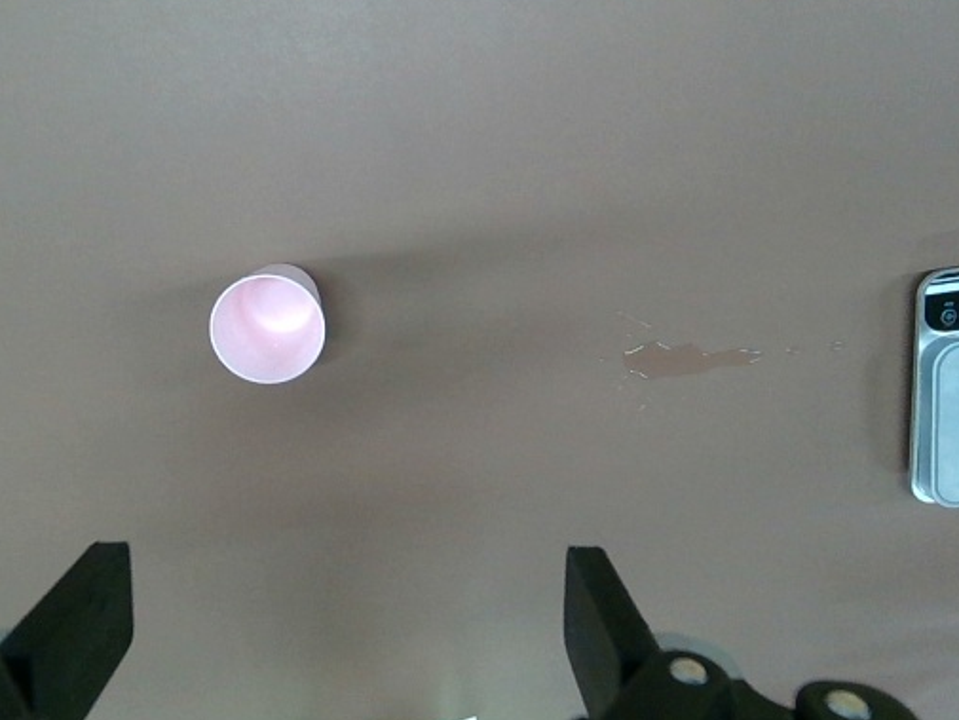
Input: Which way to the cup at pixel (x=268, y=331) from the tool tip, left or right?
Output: left
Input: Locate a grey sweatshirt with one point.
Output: I don't see any grey sweatshirt in this image.
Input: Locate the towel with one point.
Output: I can't find the towel in this picture.
